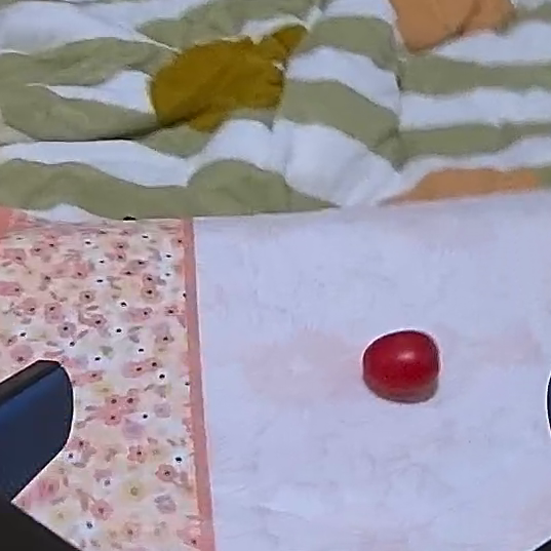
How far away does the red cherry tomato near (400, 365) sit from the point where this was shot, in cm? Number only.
33.5

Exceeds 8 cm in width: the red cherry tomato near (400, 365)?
no

